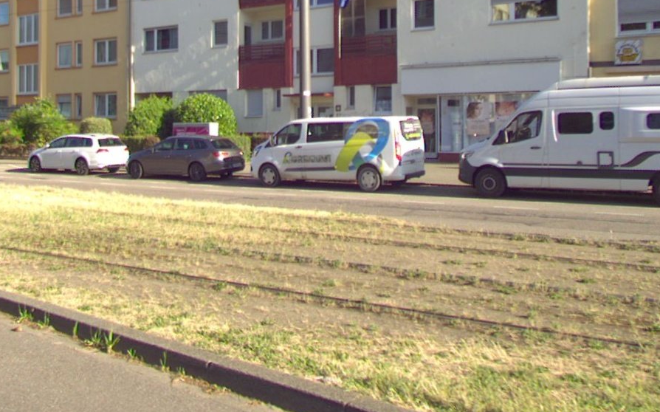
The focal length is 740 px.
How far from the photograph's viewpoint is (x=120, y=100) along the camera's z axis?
37.6 m

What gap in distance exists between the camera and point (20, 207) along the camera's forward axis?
10.7 metres

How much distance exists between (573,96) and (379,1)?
15464 millimetres

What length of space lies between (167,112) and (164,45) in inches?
191

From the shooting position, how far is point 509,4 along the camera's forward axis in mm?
27315

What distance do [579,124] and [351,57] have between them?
1469 centimetres

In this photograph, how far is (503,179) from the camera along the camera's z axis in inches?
725

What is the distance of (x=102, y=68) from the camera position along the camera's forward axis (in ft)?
125

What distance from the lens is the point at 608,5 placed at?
85.6 feet

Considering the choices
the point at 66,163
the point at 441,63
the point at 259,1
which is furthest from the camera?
the point at 259,1

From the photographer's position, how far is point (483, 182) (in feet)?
61.1

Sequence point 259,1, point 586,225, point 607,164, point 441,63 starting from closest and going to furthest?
point 586,225
point 607,164
point 441,63
point 259,1

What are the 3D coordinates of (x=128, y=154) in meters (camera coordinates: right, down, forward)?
(-6.95, -1.67, 24.72)

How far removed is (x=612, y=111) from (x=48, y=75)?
3280cm

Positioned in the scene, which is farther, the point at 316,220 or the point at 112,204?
the point at 112,204

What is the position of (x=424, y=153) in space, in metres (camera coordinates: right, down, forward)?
(2.61, -1.47, 21.17)

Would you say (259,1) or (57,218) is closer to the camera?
(57,218)

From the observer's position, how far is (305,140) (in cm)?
2105

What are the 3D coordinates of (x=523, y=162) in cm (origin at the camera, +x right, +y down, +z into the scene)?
(457, -104, 1810)

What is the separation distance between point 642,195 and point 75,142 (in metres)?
18.7

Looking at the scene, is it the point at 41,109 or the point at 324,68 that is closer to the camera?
the point at 324,68

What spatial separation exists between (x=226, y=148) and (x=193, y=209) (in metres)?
12.8

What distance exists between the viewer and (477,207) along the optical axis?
45.1 feet
